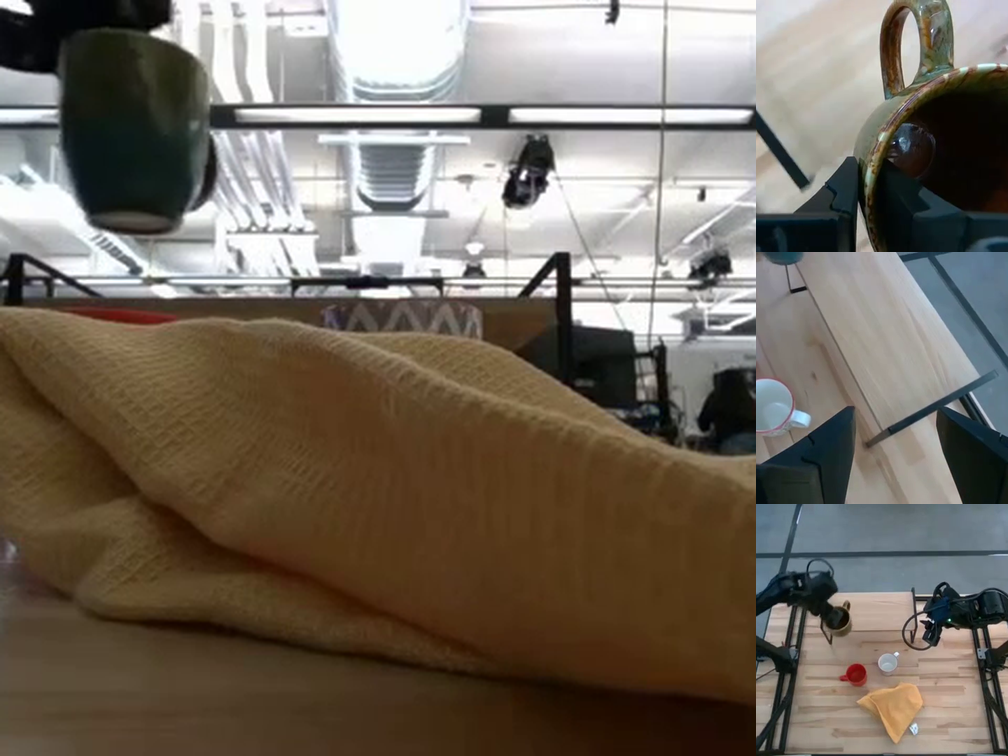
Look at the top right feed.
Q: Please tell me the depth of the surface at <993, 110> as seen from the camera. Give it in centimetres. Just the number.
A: 12.8
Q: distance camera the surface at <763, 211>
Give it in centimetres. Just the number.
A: 36.1
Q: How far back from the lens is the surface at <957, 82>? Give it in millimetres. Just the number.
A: 91
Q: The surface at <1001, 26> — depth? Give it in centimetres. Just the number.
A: 46.5
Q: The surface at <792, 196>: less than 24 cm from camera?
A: No.
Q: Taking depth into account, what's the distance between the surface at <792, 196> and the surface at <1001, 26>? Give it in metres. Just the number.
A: 0.495
